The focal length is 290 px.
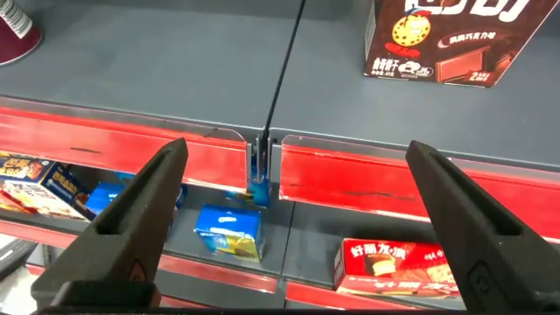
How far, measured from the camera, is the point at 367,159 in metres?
0.175

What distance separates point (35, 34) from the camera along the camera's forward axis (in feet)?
0.811

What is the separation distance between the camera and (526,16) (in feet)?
0.515

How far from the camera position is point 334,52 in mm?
228

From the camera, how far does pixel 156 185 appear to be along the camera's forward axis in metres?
0.092

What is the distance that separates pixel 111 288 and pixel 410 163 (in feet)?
0.370

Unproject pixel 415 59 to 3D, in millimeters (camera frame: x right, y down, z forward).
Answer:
(92, -66, 190)

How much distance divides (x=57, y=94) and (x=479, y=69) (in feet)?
0.998

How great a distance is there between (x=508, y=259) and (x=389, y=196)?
0.118 meters

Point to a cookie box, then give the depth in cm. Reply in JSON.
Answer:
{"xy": [437, 35], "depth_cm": 17.4}

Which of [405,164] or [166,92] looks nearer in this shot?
[405,164]

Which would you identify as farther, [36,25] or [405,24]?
[36,25]

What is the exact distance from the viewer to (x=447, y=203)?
0.306 ft

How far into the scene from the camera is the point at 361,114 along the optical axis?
0.627 ft

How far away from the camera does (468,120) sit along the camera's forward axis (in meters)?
0.184

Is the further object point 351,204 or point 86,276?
point 351,204

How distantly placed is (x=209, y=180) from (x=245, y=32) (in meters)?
0.134

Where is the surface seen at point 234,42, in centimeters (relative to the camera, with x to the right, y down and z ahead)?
(-3.7, -9.8, 24.3)
